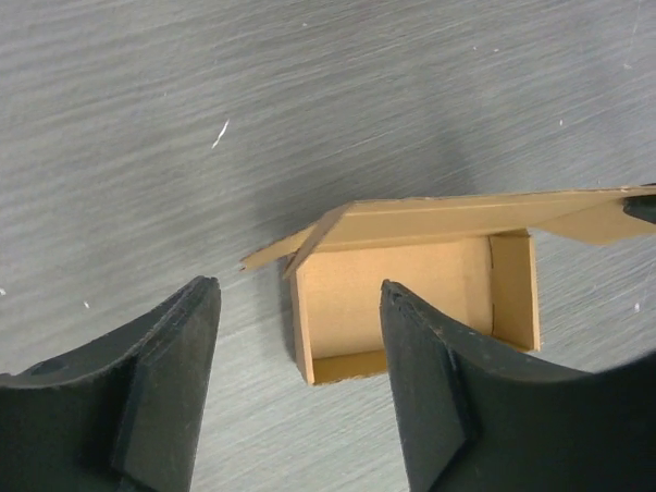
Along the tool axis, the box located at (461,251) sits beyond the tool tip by 14 cm.
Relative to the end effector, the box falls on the right.
